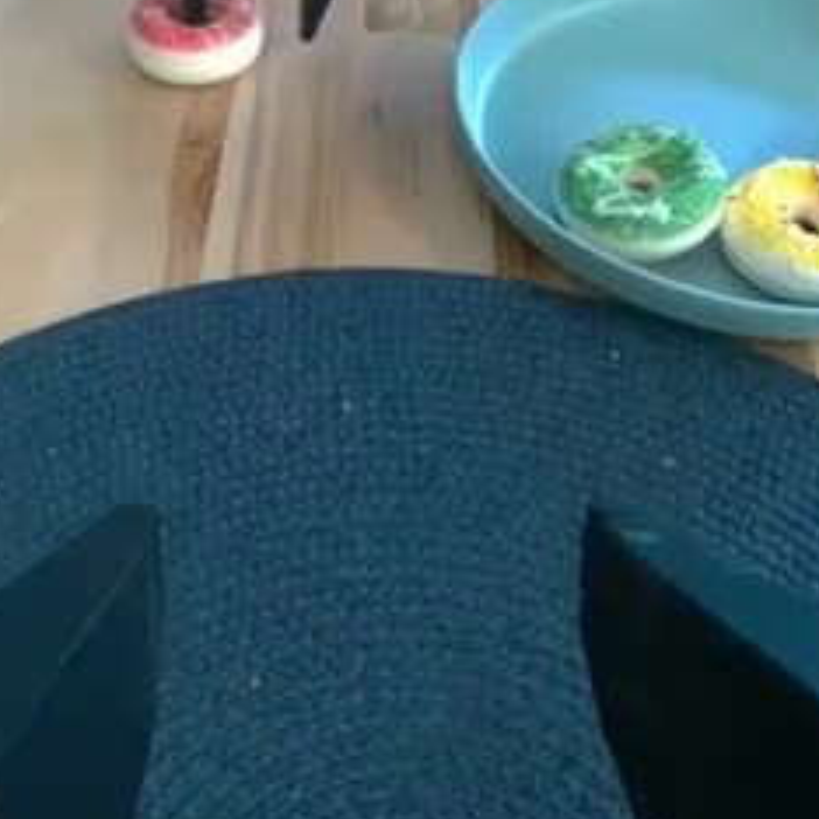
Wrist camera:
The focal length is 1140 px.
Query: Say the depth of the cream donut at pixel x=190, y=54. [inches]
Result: About 15.3 in.
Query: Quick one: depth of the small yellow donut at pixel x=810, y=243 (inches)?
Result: About 12.4 in.
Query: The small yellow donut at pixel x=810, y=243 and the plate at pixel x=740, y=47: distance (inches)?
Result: About 4.6 in.
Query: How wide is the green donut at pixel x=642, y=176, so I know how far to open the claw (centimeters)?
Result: About 4.7 cm.
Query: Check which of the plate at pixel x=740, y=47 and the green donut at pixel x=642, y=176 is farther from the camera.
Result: The plate.
